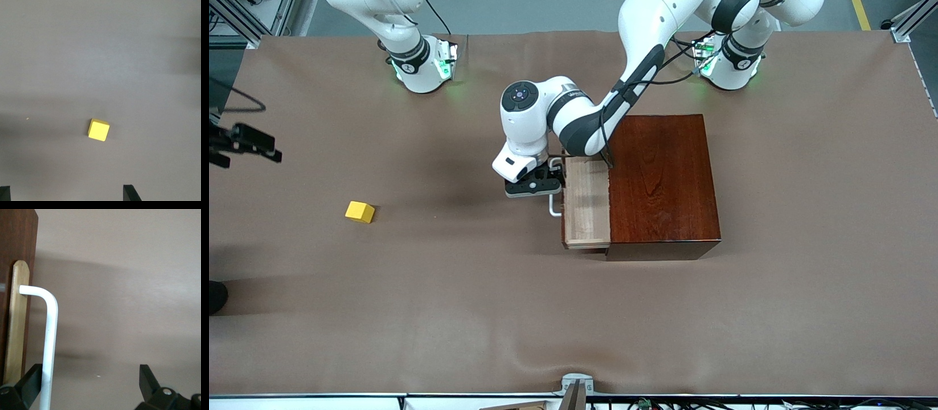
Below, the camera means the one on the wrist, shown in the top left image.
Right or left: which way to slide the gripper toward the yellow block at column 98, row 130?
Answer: right
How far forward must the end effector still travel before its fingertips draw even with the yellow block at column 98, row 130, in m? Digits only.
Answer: 0.385
